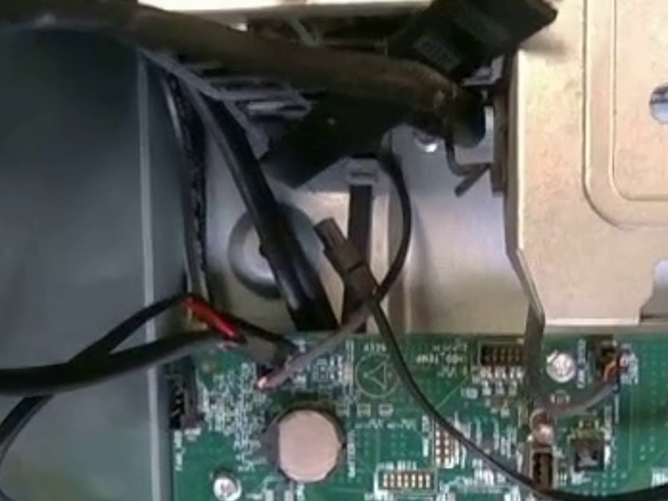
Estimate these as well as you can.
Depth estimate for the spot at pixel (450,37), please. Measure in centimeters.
Approx. 12.8 cm
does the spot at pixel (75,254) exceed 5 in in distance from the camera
Yes
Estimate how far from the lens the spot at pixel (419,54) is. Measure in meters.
Approx. 0.132 m
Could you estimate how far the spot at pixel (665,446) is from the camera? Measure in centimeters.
Approx. 19.5 cm
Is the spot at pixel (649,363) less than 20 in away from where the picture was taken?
Yes
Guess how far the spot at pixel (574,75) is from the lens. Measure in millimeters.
Approx. 123 mm
